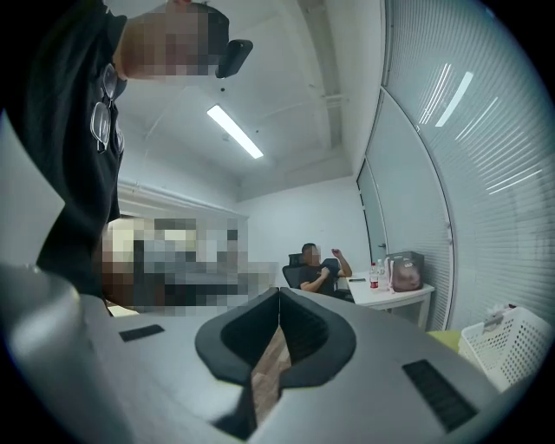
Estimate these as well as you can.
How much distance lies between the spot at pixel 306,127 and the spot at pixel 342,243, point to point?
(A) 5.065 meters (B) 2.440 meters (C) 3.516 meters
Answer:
B
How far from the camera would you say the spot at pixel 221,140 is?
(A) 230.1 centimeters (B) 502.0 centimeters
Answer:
A
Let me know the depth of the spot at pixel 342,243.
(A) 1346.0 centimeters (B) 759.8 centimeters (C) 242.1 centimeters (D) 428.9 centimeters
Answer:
C
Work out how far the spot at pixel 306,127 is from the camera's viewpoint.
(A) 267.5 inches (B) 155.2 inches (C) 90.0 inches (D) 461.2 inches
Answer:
C
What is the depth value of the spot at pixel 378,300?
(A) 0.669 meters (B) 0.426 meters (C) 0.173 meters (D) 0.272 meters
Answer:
A
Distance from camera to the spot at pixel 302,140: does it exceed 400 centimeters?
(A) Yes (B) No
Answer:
B
